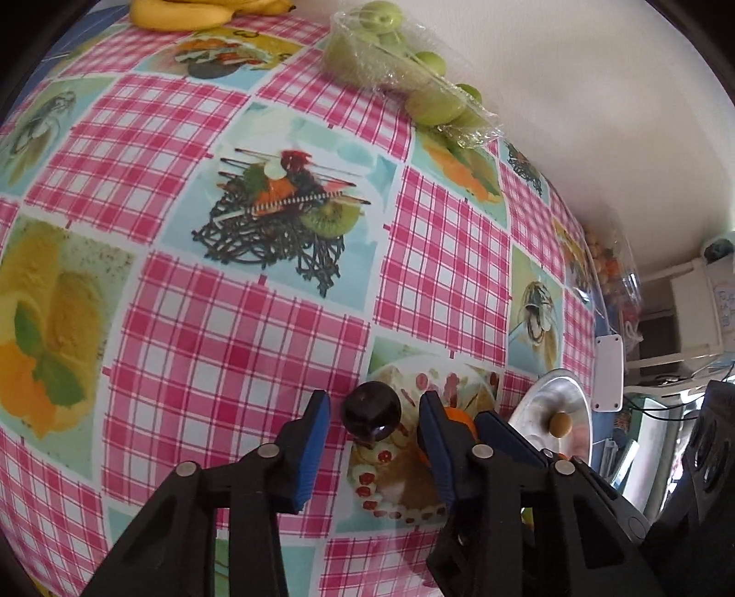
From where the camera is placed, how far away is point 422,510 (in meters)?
0.150

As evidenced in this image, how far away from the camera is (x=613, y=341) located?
31.3cm

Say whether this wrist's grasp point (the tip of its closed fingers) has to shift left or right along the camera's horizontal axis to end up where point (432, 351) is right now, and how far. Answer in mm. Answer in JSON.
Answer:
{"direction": "right", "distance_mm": 37}

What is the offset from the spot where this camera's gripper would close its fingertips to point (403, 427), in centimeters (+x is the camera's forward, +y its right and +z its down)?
(2.2, 1.8, 2.5)

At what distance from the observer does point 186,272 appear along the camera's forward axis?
0.109 meters

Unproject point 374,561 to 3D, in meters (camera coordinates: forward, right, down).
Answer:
(0.128, 0.001, 0.147)

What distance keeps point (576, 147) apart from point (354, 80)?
1.116 ft

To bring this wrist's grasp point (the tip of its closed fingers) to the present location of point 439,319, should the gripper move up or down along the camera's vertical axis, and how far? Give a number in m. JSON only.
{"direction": "up", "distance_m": 0.037}

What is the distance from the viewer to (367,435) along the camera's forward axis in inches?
4.81

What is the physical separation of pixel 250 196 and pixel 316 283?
0.198ft

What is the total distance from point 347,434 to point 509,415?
0.467 ft

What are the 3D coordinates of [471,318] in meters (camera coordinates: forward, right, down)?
(0.193, 0.071, -0.003)

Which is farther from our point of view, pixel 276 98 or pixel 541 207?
pixel 541 207

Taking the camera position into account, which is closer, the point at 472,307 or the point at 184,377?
the point at 184,377

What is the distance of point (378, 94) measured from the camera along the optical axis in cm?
18.1

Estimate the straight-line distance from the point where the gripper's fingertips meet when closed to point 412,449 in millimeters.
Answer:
52

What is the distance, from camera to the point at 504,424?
0.138 meters

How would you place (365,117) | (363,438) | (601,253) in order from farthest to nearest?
(601,253) → (365,117) → (363,438)

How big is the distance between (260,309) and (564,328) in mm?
315

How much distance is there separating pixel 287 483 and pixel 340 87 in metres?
0.261

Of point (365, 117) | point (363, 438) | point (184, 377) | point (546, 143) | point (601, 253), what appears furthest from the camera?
point (601, 253)

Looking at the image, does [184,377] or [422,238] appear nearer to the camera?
[184,377]

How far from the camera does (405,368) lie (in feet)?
0.522

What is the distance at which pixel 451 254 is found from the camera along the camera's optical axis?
0.632ft

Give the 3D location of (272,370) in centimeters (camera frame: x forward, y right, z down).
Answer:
(12.4, -4.7, 2.2)

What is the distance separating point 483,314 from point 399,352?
0.084m

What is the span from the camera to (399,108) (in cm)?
19.3
